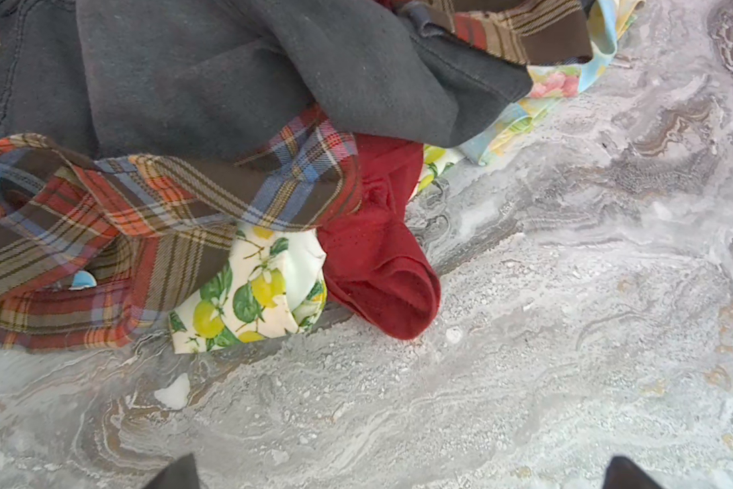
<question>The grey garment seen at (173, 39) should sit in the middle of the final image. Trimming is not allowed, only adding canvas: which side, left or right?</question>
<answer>left</answer>
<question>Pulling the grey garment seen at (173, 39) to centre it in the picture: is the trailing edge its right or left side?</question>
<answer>left</answer>
